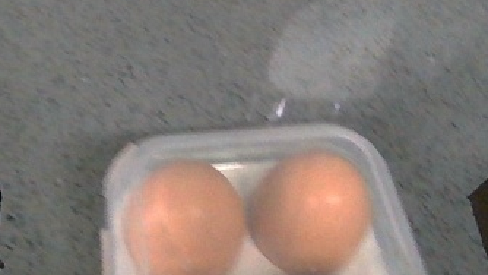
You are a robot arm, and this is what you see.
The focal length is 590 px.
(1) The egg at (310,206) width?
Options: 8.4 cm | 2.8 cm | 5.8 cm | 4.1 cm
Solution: 4.1 cm
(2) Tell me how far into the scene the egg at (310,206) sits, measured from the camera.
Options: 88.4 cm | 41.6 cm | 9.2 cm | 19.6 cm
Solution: 19.6 cm
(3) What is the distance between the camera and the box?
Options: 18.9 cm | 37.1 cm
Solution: 18.9 cm
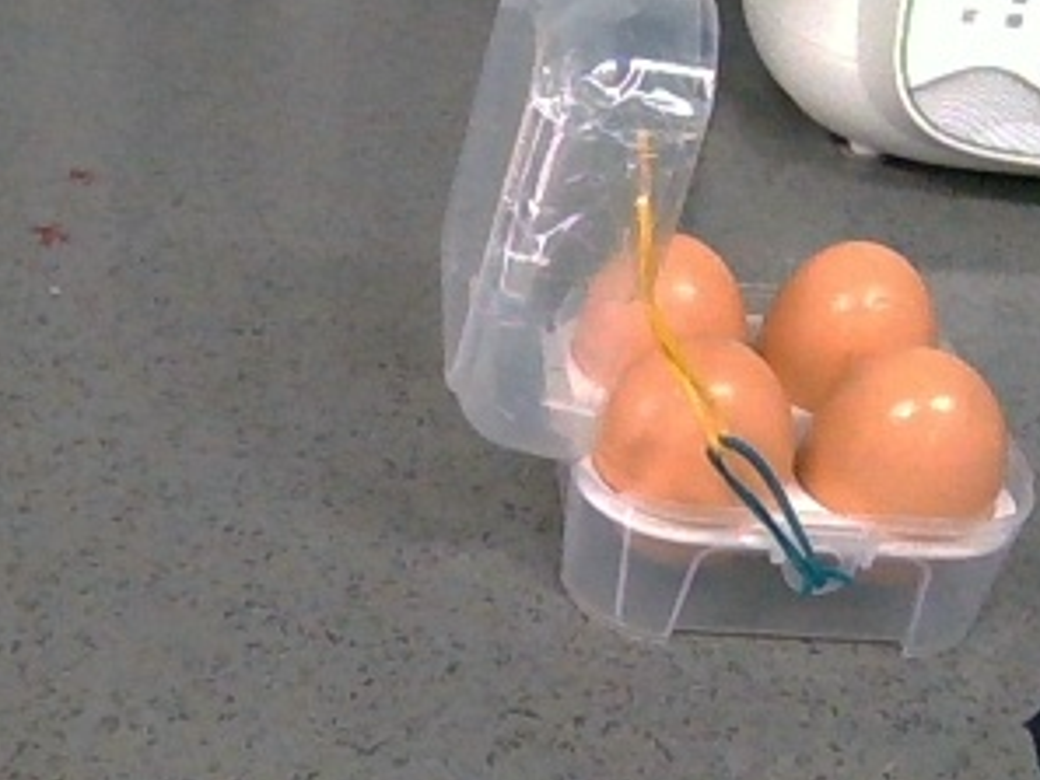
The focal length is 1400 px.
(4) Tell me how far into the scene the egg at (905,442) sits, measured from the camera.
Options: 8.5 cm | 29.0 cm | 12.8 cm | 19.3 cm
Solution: 29.0 cm
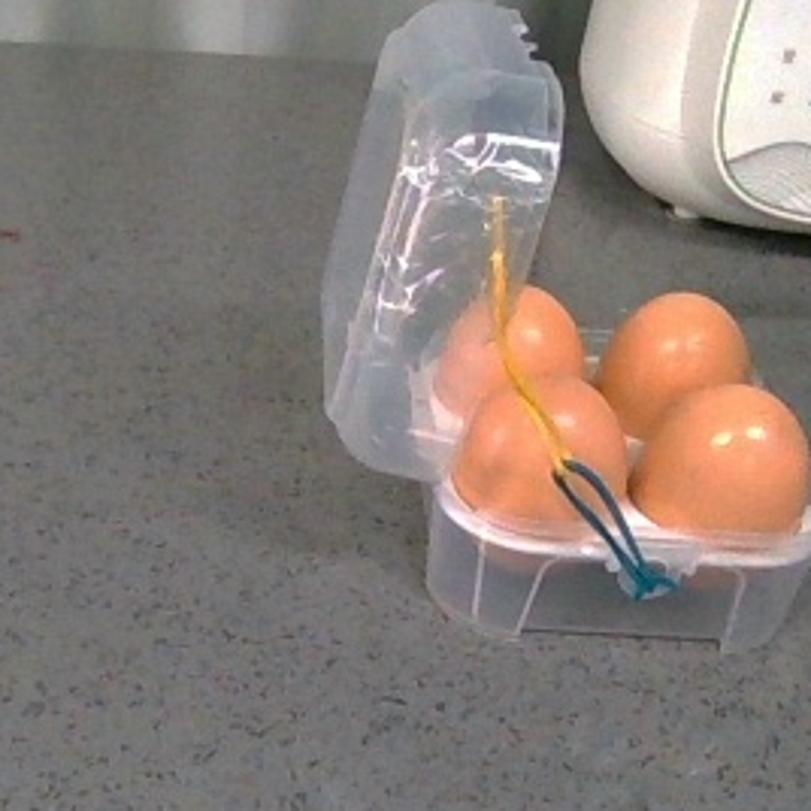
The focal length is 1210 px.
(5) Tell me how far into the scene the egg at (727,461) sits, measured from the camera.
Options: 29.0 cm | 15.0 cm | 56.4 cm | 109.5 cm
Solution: 29.0 cm
